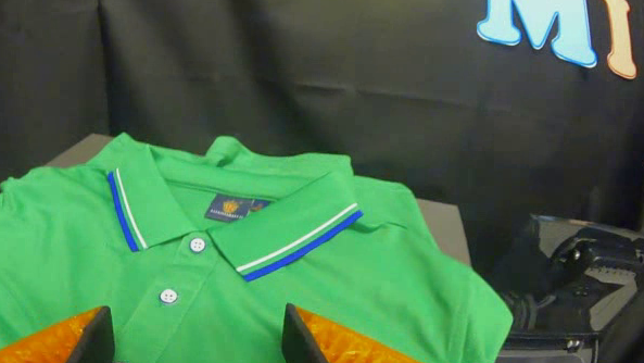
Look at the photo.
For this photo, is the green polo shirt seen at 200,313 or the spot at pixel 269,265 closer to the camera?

the green polo shirt seen at 200,313

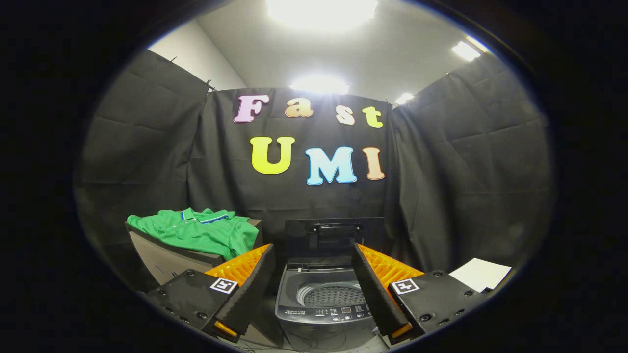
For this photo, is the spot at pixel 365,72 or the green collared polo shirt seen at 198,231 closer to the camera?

the green collared polo shirt seen at 198,231

